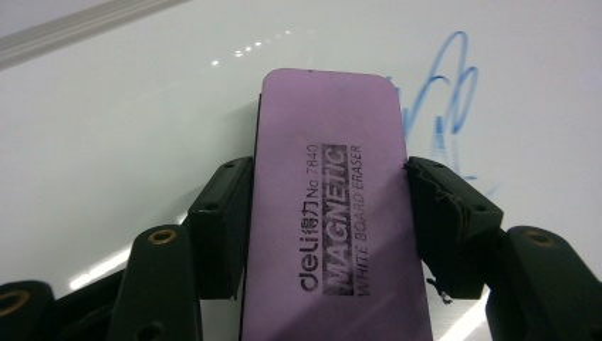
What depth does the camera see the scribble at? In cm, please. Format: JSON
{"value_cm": 15.1}
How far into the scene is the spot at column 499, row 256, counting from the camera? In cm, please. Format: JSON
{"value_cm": 6.4}
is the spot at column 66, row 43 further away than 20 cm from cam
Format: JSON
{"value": false}
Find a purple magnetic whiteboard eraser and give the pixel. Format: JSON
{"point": [334, 206]}
